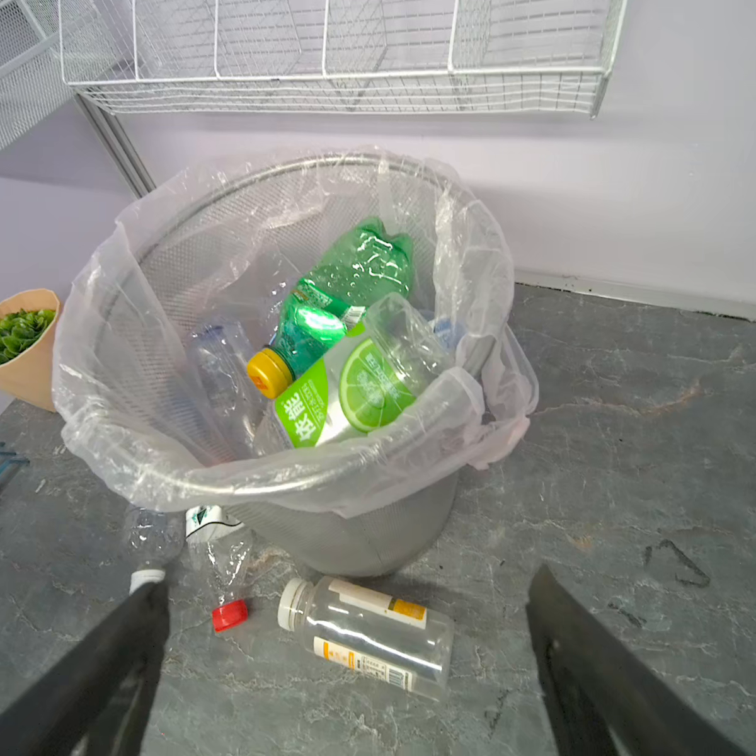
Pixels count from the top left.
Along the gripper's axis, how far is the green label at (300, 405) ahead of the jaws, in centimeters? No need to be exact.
About 15 cm along the axis.
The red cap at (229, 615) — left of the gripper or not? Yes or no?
Yes.
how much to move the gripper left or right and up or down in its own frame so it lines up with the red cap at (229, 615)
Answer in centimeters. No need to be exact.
It's 11 cm left and 29 cm down.
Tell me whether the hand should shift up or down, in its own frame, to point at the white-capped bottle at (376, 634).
It's down.
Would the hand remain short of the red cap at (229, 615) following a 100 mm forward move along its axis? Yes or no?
Yes.
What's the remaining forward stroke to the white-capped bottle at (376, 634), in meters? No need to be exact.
About 0.15 m, forward only.
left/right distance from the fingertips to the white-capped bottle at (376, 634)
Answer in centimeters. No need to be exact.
3 cm right or so.
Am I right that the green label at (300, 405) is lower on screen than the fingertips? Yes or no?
No.
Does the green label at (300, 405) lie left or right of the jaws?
Hmm, left.
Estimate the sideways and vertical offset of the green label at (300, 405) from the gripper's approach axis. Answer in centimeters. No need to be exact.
Move 2 cm left and 4 cm down.
